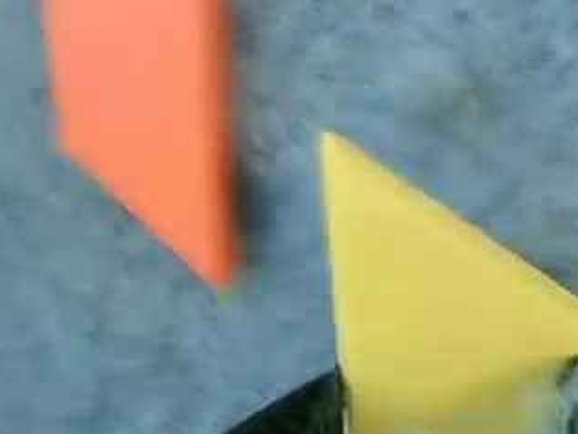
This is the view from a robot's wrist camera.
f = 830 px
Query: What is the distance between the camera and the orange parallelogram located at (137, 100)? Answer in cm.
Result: 12.9 centimetres.
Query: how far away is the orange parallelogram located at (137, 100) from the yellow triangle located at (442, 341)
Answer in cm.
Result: 5.8 centimetres.
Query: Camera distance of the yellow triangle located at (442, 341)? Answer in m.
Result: 0.124 metres.
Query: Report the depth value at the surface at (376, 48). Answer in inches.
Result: 4.9 inches.
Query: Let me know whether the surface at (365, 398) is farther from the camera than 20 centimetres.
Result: No.
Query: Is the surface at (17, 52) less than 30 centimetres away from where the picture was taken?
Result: Yes.
